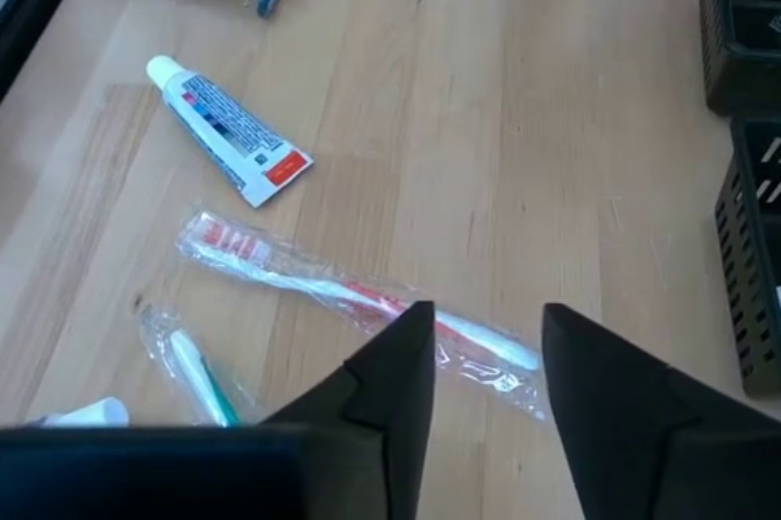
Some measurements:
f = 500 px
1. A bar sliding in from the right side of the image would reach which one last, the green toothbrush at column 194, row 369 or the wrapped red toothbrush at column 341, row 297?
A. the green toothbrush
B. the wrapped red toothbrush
A.
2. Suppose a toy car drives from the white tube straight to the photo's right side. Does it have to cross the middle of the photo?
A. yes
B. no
A.
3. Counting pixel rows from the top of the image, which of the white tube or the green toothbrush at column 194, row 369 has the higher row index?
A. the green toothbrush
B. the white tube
A.
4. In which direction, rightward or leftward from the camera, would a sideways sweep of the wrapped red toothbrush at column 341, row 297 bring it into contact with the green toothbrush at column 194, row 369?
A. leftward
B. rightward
A.
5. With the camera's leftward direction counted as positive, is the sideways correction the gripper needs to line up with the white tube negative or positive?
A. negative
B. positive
B.
